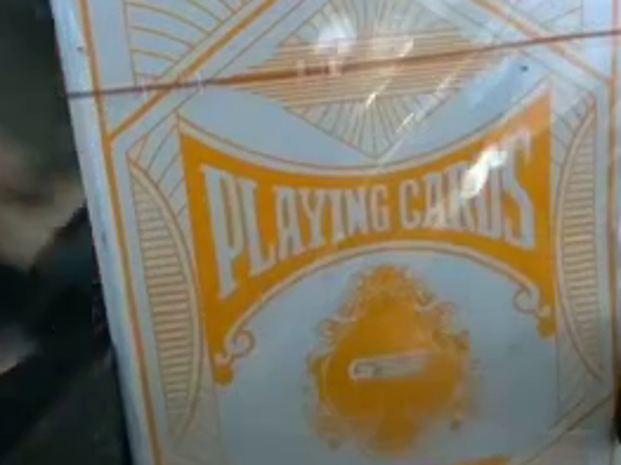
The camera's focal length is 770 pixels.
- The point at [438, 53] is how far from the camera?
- Around 0.089 meters
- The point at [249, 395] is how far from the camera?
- Around 0.098 meters
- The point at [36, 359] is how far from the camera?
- Around 0.085 meters
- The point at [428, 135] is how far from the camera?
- Around 0.092 meters
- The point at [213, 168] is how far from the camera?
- Around 0.089 meters
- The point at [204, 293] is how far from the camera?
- Around 0.094 meters
